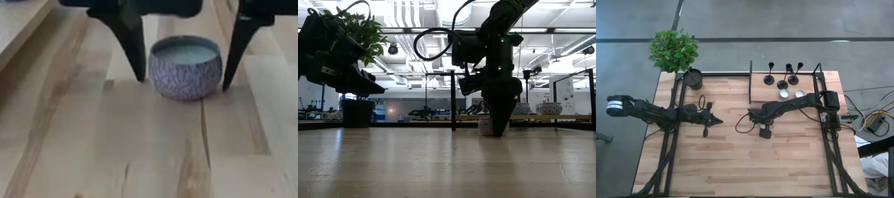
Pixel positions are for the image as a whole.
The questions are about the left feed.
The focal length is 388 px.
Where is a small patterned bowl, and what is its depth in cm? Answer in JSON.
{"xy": [186, 65], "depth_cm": 30.4}
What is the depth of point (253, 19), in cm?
28.6
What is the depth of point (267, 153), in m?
0.27
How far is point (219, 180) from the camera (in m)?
0.25
